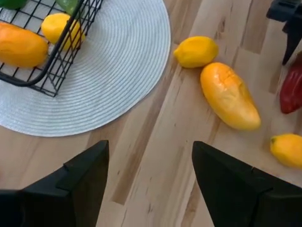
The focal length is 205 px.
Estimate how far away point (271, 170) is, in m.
0.317
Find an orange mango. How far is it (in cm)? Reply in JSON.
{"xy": [7, 43], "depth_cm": 28.2}
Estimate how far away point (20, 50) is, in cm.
28.6
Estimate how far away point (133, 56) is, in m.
0.344
